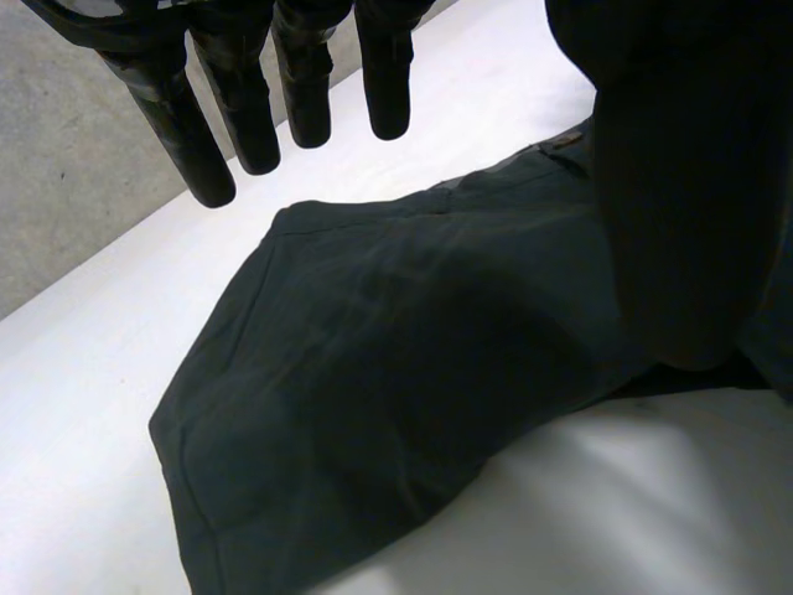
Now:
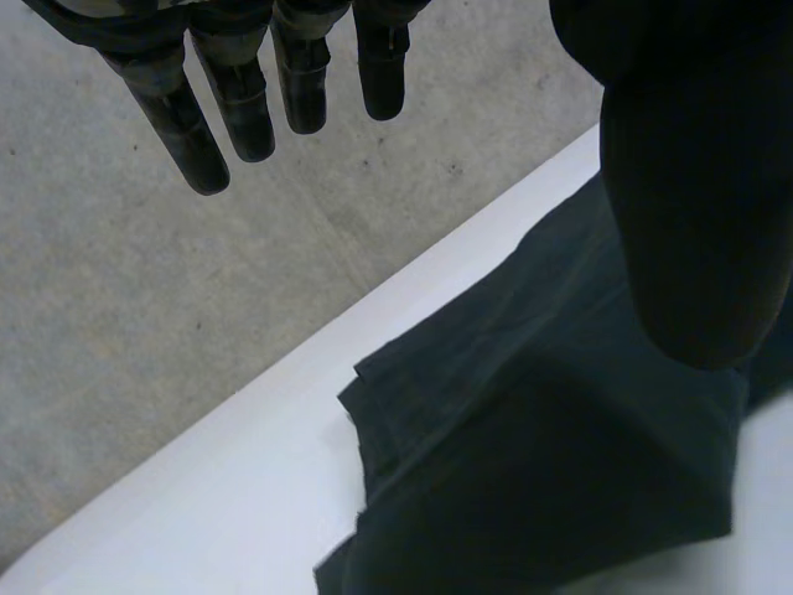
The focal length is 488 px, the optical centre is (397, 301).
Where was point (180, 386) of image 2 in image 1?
[49, 235]
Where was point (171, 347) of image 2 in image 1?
[34, 196]
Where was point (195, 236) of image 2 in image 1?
[44, 77]
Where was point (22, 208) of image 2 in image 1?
out of view
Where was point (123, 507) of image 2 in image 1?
[6, 344]
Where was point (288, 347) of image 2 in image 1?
[161, 200]
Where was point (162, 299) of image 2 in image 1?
[16, 145]
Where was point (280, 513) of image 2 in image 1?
[156, 333]
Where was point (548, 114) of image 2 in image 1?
out of view
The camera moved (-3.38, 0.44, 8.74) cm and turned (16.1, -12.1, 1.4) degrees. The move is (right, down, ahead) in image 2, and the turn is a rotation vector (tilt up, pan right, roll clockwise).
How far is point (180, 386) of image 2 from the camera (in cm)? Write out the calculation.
Same point in image 1: (49, 235)
Lens distortion: small
With the camera's turn undone = (49, 235) rotated by (-16.1, 12.1, -1.4) degrees = (185, 380)
Parallax in y = 380 - 386 = -6 px, too small to triangulate
Estimated depth ~ 62.5 cm
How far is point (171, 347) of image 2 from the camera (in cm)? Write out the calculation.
Same point in image 1: (34, 196)
Lens distortion: small
With the camera's turn undone = (34, 196) rotated by (-16.1, 12.1, -1.4) degrees = (178, 346)
Parallax in x = 178 - 171 = 7 px, too small to triangulate
Estimated depth ~ 61.6 cm
